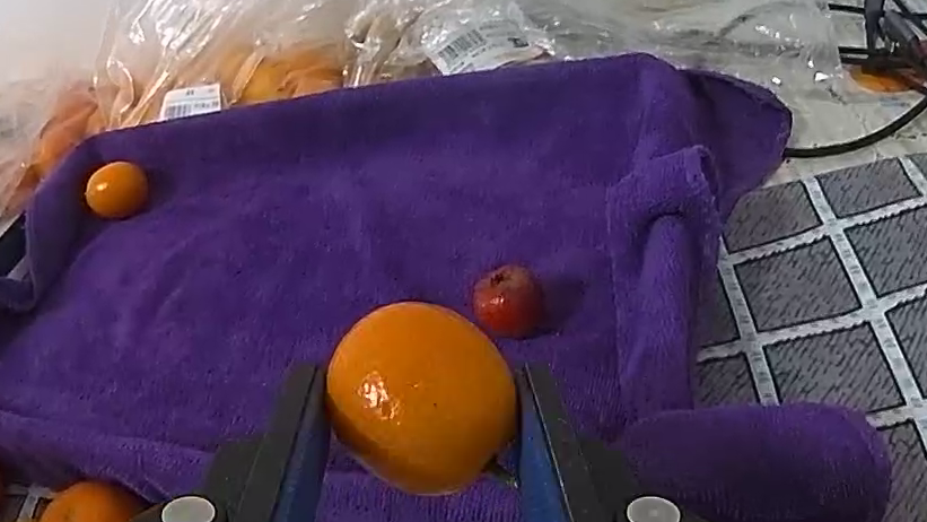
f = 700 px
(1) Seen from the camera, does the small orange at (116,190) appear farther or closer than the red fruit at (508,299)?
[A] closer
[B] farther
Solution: B
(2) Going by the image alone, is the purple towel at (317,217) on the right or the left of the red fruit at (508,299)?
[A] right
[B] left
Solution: B
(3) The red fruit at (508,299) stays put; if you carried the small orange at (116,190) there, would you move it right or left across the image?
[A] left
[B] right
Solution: B
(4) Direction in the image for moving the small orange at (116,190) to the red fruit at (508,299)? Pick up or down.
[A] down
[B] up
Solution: A
